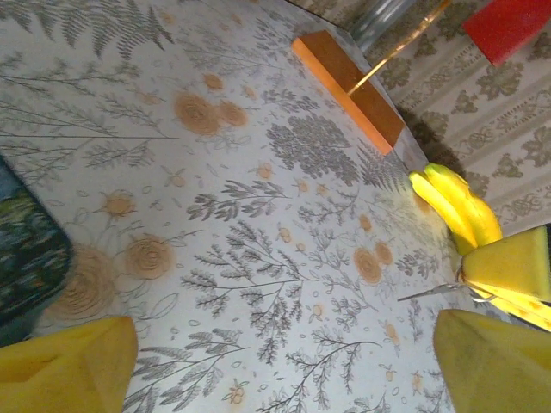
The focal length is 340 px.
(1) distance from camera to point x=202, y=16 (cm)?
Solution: About 37.6 cm.
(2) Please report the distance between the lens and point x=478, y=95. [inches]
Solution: About 24.0 in.
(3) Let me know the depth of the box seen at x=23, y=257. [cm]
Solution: About 10.2 cm.
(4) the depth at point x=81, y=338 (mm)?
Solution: About 77 mm.
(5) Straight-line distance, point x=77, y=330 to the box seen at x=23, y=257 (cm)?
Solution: About 3.8 cm.
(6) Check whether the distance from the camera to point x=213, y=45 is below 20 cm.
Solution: No.
